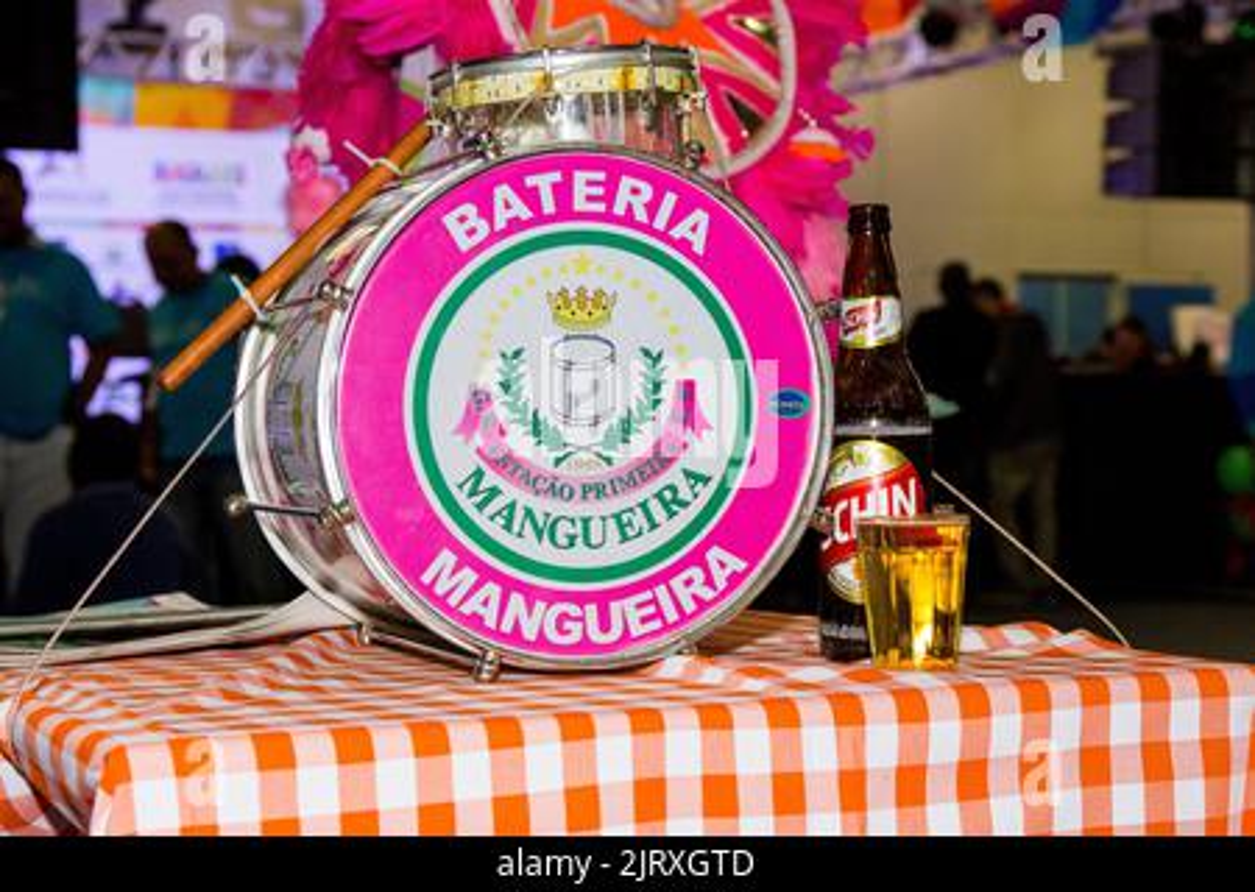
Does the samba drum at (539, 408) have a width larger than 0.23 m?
yes
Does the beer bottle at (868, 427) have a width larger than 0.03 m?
yes
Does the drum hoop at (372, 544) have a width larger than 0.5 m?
no
